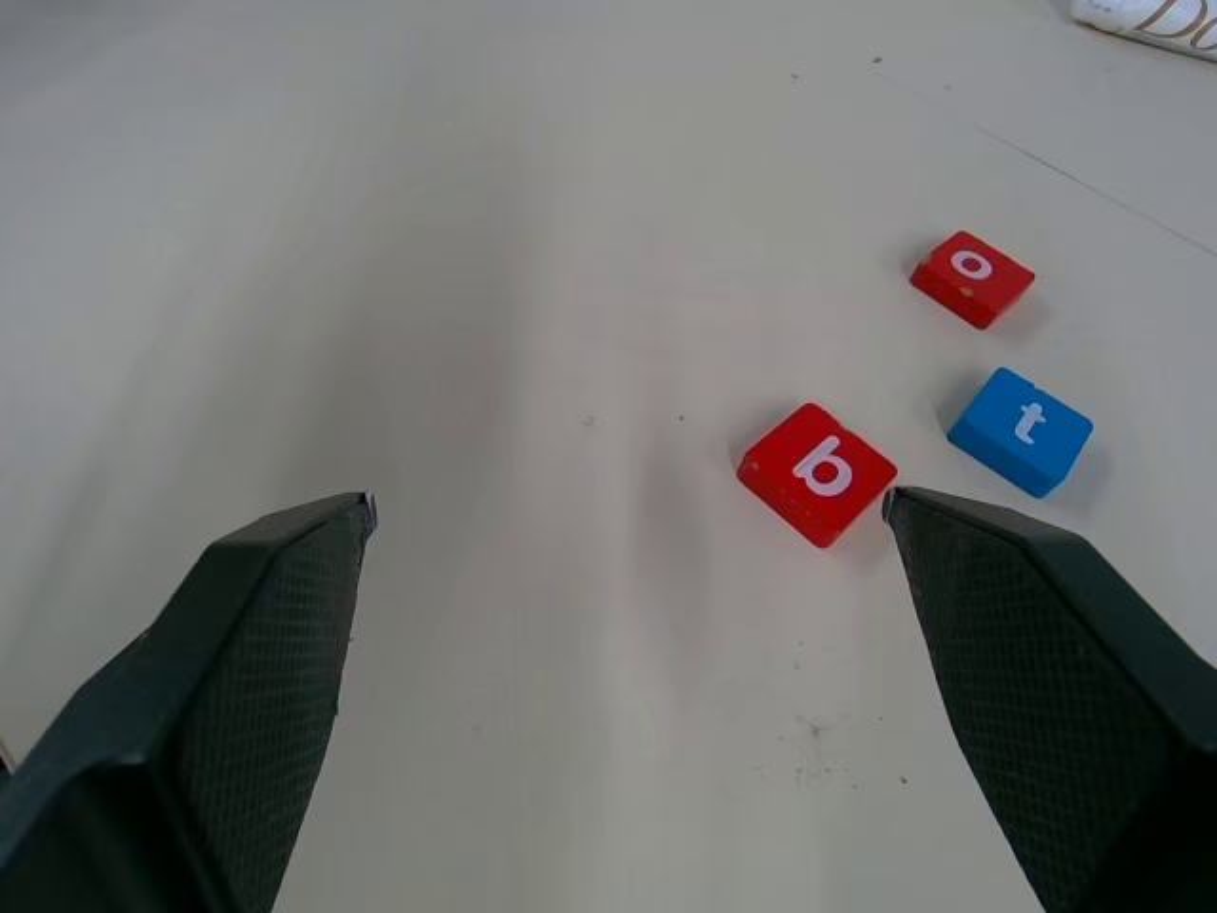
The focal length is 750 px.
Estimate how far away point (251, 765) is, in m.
0.065
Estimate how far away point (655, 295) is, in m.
0.239
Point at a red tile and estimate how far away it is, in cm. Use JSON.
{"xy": [812, 470], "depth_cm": 19.3}
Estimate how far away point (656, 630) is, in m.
0.173
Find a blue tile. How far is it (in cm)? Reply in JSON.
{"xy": [1016, 428], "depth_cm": 20.9}
